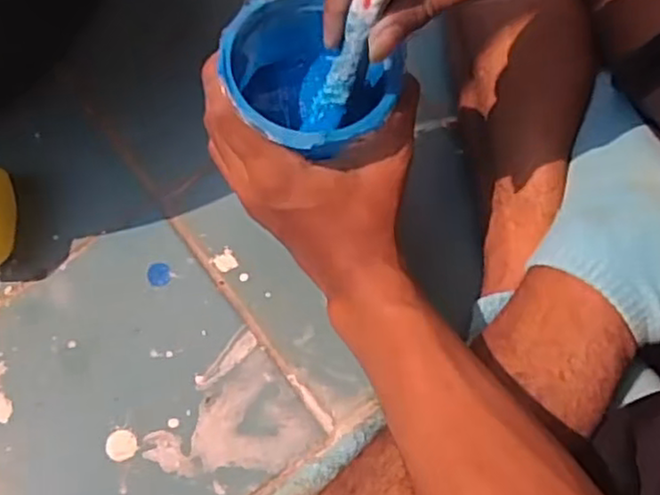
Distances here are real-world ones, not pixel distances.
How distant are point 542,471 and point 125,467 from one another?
25.8 centimetres

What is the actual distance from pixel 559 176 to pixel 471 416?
0.194m

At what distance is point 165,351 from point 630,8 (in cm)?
36.6

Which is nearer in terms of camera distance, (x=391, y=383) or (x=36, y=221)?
(x=391, y=383)

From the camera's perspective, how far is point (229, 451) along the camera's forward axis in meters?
0.426

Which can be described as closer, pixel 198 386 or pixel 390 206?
pixel 390 206

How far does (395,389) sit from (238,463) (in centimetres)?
15.0

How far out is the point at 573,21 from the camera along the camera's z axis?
447 millimetres

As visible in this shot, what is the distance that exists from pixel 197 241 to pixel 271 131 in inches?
6.39

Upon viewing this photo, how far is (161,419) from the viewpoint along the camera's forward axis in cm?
43.0

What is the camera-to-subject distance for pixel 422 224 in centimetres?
46.4

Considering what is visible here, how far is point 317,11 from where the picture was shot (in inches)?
14.75

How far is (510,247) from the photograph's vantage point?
441 mm

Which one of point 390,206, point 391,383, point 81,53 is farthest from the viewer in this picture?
point 81,53

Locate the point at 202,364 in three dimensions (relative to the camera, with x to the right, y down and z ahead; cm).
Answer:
(-8.4, 7.7, 44.5)

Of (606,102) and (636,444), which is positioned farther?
(606,102)

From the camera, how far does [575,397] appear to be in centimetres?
35.7

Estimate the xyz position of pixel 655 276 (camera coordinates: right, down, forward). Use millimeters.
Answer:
(167, 16, 373)

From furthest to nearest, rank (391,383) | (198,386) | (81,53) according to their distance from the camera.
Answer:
(81,53), (198,386), (391,383)

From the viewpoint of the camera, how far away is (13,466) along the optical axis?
413mm

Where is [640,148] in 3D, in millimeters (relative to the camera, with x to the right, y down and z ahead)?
(177, -56, 420)

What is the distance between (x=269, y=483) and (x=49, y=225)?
22.9 cm

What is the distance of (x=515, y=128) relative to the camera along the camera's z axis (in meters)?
0.453
